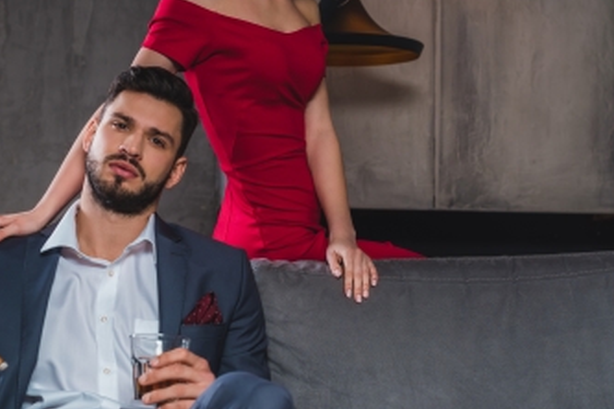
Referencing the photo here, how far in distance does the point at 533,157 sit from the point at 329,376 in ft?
7.77

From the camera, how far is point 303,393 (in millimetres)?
2663

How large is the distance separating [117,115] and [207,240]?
0.32 metres

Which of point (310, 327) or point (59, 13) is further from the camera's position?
point (59, 13)

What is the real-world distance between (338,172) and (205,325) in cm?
85

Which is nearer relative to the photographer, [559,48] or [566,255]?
[566,255]

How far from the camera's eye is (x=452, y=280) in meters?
2.82

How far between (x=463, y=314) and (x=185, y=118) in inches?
31.0

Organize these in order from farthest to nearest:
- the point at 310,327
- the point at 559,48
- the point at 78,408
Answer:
the point at 559,48 > the point at 310,327 > the point at 78,408

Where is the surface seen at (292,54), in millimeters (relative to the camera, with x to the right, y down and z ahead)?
(-37, -375, 3001)

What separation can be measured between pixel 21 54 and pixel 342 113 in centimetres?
175

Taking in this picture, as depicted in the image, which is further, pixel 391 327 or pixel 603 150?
pixel 603 150

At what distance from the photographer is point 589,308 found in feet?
9.25

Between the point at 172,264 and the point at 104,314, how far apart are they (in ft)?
0.56

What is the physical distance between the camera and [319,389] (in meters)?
2.67

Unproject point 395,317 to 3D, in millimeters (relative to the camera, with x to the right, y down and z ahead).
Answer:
(199, 256, 2755)

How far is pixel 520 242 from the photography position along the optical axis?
498 cm

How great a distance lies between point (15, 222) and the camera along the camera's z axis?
2.43 meters

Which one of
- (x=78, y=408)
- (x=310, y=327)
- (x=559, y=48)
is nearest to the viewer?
(x=78, y=408)

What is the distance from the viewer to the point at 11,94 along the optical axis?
5.56 m

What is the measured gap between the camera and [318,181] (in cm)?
309

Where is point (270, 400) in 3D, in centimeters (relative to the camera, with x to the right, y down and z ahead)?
(-6, 32, 197)

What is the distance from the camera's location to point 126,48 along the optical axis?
5.61 metres
